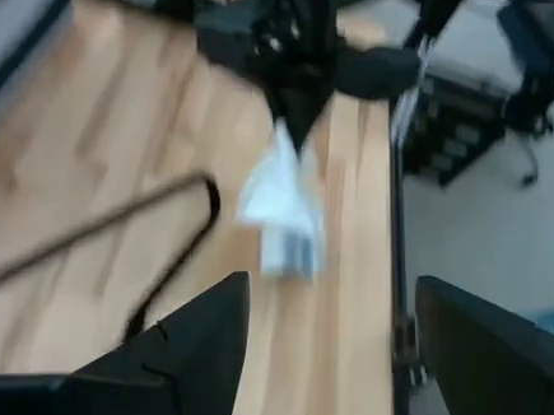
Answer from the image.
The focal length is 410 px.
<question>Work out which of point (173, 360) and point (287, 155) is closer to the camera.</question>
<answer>Point (173, 360)</answer>
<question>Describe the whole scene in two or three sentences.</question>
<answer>A light wooden surface with darker streaks fills much of the view, and a black device reaches over it with a whitish item below. A bent black rod or cable lies to the left, and dark gripper fingers show at the bottom. To the right, beyond the edge of the wood, there is a grey floor with some dark equipment on it.</answer>
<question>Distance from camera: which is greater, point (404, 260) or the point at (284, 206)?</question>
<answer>Point (404, 260)</answer>
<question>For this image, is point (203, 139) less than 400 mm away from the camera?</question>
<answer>No</answer>
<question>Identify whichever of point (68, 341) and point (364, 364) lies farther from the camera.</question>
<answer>Point (364, 364)</answer>
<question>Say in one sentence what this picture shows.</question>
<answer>A blurry view of a black mechanism above a striped wooden surface, with a pale, soft-looking item hanging beneath it.</answer>
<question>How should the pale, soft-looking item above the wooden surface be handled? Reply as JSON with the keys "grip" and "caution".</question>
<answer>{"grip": "pinch it lightly", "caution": "move slowly and avoid pulling hard, as it looks thin and could tear or stretch"}</answer>
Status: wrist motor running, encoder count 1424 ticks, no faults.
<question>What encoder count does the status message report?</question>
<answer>1424 ticks</answer>
